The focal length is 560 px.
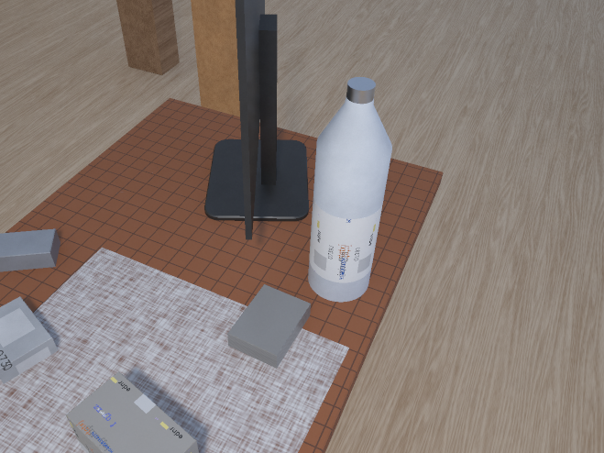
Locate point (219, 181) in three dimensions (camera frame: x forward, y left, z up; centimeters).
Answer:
(95.8, 14.1, 7.8)

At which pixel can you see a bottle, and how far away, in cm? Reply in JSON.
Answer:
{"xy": [348, 195], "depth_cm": 65.6}

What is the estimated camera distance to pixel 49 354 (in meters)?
0.70

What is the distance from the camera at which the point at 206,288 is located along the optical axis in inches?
31.28

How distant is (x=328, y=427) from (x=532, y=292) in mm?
1312

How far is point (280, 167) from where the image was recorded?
99.3cm

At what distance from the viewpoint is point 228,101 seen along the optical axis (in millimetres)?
1891

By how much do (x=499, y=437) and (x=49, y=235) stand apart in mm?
1162

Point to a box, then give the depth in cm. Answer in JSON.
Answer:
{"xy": [269, 325], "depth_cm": 71.6}

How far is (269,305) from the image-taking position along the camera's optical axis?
0.74m

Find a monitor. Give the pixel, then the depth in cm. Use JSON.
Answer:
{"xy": [225, 171], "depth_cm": 97.9}

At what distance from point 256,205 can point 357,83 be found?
35.6 cm

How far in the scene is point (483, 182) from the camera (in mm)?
2171

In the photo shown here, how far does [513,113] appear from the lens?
254.7 cm

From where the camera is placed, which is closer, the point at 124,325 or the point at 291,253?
the point at 124,325

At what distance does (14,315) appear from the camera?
0.71 metres

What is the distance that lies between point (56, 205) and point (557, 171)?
1.94m

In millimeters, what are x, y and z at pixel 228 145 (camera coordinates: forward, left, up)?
(1037, 136, 150)

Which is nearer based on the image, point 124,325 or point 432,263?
point 124,325
